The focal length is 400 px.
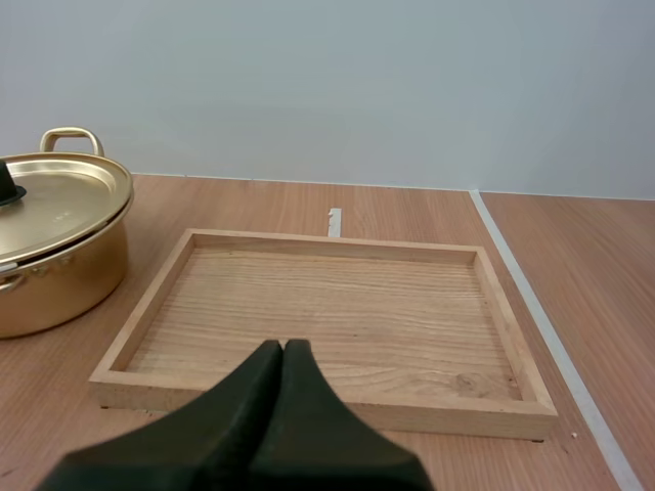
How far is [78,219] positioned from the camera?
0.271 metres

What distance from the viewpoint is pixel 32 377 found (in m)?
0.250

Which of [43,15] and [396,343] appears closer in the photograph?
[396,343]

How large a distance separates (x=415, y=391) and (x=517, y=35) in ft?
1.135

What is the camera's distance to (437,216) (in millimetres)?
429

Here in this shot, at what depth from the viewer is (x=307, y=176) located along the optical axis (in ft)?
1.578

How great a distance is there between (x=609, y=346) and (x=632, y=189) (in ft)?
0.921

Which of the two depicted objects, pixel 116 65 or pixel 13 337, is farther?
pixel 116 65

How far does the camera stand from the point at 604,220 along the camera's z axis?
1.427 feet

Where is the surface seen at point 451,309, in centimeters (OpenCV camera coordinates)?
(9.3, 4.6, 30.1)

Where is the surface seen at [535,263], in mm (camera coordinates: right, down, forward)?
(192, 13, 367)

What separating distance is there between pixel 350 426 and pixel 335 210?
37.4 cm

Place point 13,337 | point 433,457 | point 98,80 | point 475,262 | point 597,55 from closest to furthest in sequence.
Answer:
1. point 433,457
2. point 13,337
3. point 475,262
4. point 597,55
5. point 98,80

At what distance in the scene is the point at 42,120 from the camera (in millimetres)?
453

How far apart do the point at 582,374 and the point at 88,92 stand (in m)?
0.533

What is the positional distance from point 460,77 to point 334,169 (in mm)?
167

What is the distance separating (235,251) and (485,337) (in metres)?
0.215

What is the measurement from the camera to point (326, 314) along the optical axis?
0.293 m

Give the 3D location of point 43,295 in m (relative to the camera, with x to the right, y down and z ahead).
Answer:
(-0.188, 0.030, 0.257)

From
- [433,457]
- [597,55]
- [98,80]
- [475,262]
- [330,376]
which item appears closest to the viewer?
[433,457]

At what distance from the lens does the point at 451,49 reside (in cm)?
38.7

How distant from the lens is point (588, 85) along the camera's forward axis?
1.317 ft

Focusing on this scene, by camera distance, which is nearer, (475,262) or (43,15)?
(475,262)
